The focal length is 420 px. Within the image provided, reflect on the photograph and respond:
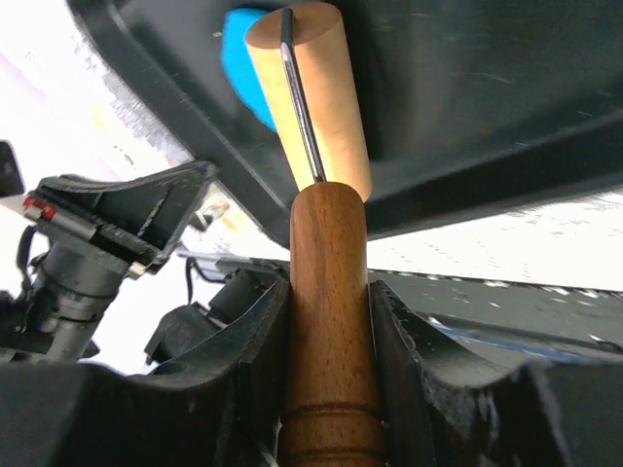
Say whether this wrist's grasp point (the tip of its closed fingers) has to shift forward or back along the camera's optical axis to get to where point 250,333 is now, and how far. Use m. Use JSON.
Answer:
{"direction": "back", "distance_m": 0.053}

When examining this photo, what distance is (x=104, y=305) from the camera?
0.339 meters

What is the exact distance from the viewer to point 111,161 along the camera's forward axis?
23.65 inches

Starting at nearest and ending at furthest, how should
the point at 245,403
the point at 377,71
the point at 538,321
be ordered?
1. the point at 245,403
2. the point at 377,71
3. the point at 538,321

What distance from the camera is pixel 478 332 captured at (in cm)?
29.2

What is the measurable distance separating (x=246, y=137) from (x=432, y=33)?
17.6 cm

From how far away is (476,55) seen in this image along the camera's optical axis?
153mm

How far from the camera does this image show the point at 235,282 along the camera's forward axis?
53.7 centimetres

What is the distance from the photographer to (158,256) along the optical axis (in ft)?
1.056

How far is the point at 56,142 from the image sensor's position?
69.2cm

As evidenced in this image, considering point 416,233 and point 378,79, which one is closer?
point 378,79

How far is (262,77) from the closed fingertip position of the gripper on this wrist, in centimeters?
9.2

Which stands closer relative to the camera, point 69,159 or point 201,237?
point 201,237

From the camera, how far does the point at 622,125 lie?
13.4 cm

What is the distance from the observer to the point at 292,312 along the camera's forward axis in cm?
12.8

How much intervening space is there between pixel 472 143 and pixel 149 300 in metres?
0.733

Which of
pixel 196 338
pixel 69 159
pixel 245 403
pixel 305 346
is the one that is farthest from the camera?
pixel 69 159

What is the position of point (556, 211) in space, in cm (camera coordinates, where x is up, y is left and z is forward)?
(1.0, -10.7, 17.8)

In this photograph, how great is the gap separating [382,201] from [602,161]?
0.125 metres

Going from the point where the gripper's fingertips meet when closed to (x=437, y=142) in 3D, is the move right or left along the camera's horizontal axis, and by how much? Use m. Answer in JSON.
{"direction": "right", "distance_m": 0.052}

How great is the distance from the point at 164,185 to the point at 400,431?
27.8 cm

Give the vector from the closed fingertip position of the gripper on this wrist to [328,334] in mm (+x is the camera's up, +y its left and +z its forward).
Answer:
(-8, 3, -34)

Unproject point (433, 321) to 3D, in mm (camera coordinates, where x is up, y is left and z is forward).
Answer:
(-69, -96, 324)

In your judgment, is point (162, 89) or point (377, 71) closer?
point (377, 71)

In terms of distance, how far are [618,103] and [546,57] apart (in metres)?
0.028

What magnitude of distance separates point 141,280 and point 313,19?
2.344 ft

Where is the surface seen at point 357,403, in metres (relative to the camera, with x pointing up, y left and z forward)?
(-0.042, -0.011, 0.102)
